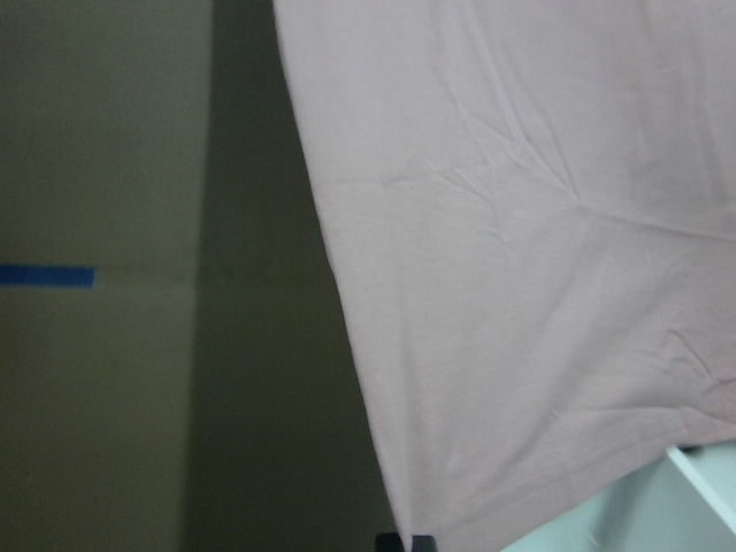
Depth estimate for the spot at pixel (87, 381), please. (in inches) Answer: Looks like 10.6 inches.
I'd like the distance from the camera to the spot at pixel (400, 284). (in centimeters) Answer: Somewhere near 22.7 centimeters.
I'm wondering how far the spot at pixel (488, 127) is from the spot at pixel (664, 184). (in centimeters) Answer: Just about 10.7 centimeters.
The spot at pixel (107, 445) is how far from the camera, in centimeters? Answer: I'd say 27.2 centimeters.
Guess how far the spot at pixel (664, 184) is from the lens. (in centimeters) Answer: Approximately 29.2 centimeters.
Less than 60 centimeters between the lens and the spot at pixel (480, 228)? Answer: Yes
